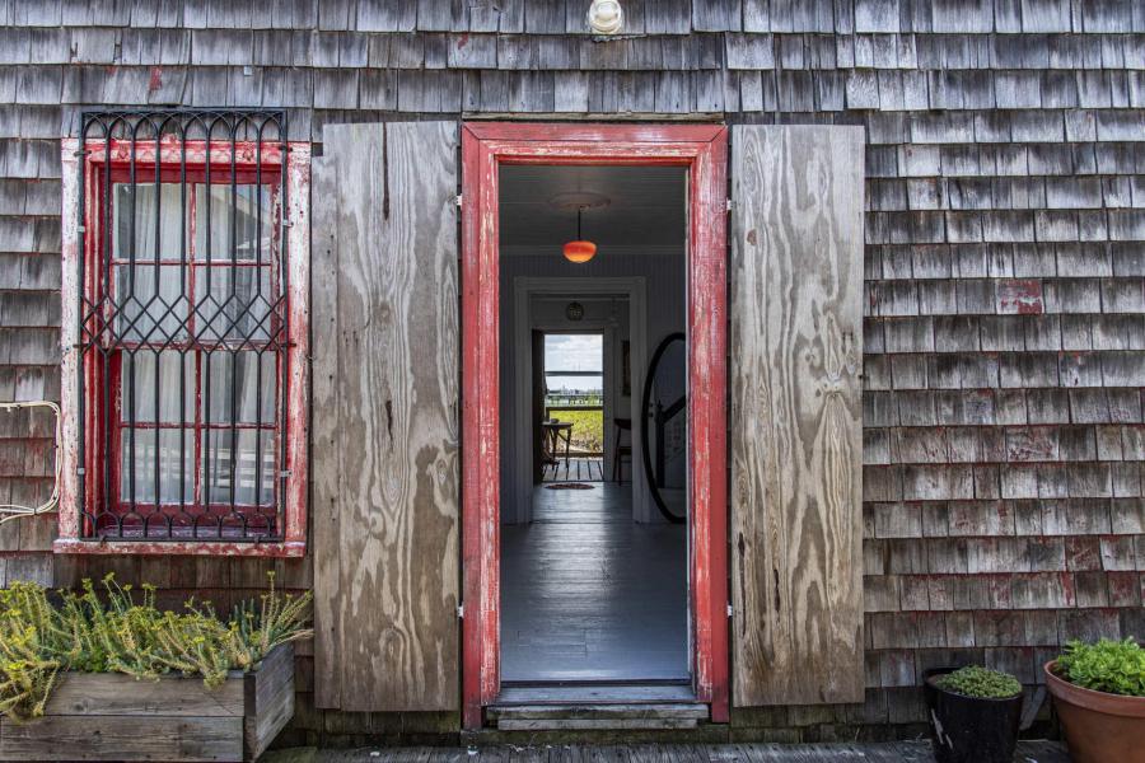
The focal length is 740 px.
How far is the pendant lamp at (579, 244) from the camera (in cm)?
489.5
